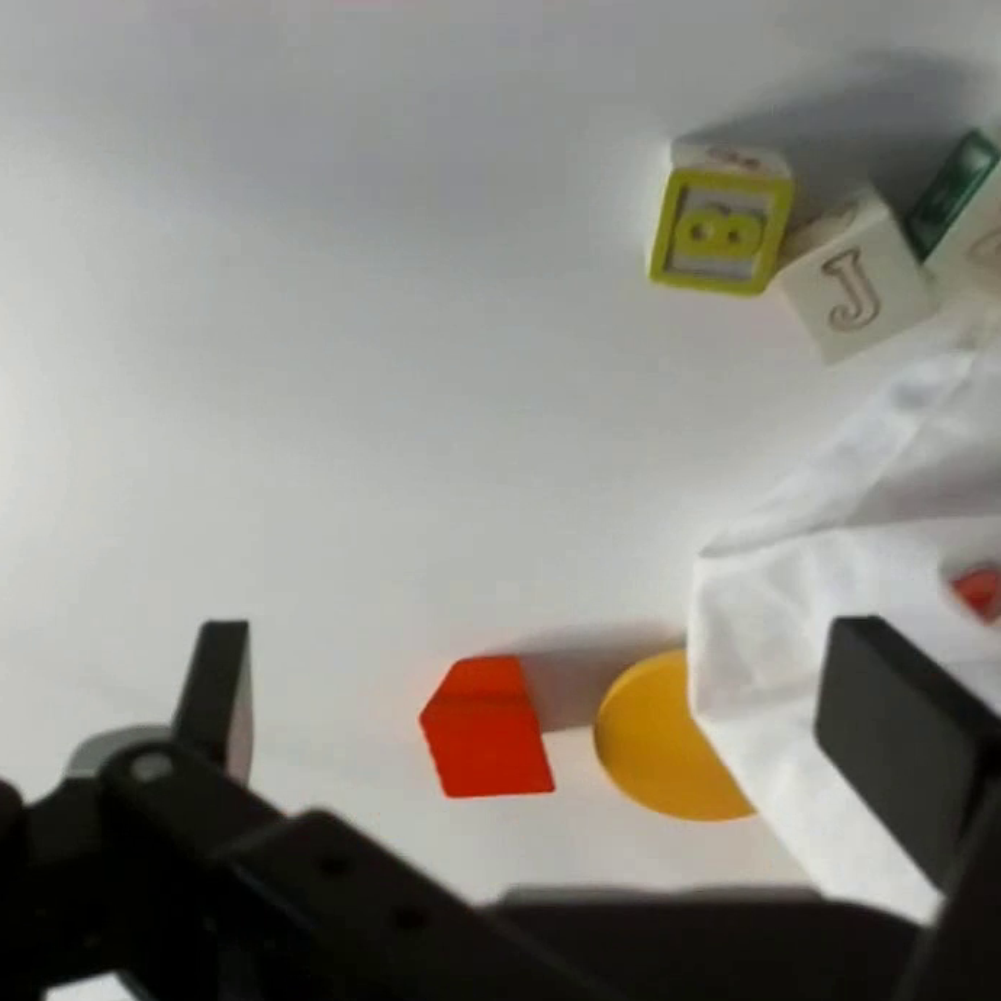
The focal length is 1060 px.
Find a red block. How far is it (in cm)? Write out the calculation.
Pixel: (479, 720)
Opposite edges: (463, 660), (497, 794)
Size in the image = √((497 − 463)² + (794 − 660)²) = 138 px
True size ≈ 4.9 cm
Depth = focal length × true size / size in the image = 1060 × 4.9 / 138 = 37.6 cm
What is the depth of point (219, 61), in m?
0.30
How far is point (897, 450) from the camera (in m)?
0.29
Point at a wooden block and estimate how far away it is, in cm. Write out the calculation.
Pixel: (723, 219)
Opposite edges: (662, 206), (783, 229)
Size in the image = √((783 − 662)² + (229 − 206)²) = 123 px
True size ≈ 3.0 cm
Depth = focal length × true size / size in the image = 1060 × 3.0 / 123 = 25.9 cm
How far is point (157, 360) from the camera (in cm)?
35.8
